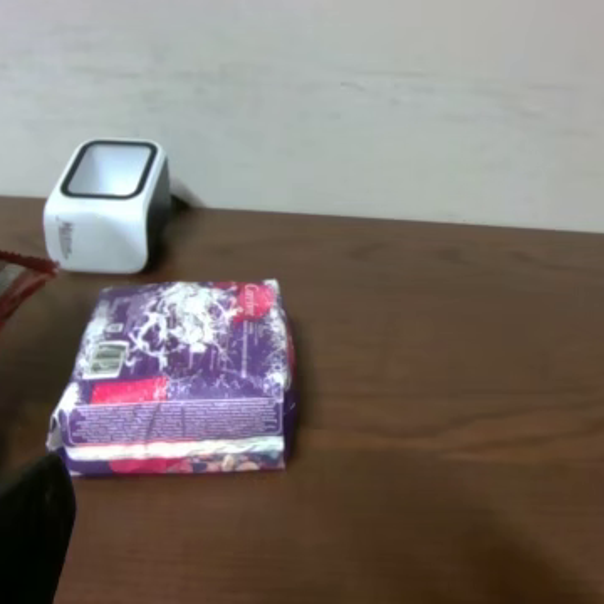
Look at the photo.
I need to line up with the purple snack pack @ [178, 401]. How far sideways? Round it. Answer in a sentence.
The arm's lateral step to align the jaws with the purple snack pack @ [178, 401] is 8 cm left.
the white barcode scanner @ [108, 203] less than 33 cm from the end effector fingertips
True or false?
false
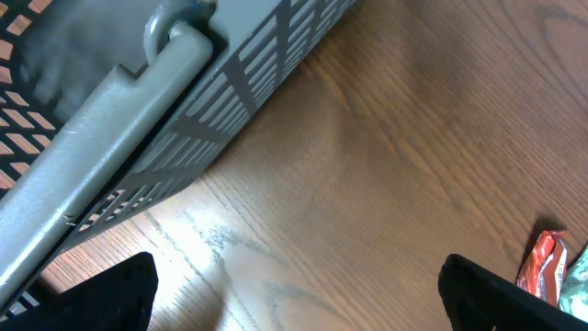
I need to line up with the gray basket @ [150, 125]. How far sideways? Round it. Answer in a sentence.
The arm's lateral step to align the jaws with the gray basket @ [150, 125] is 5 cm left.
